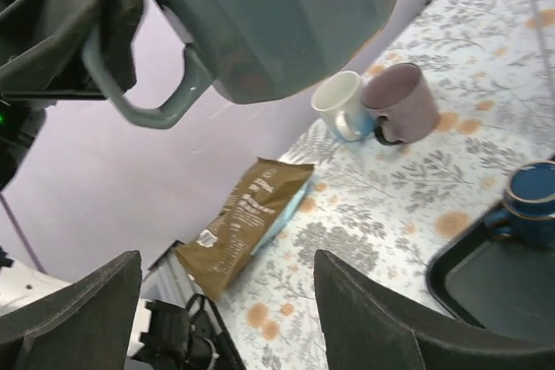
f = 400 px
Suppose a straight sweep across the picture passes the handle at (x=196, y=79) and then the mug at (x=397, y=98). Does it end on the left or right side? right
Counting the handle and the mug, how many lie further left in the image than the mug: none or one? one
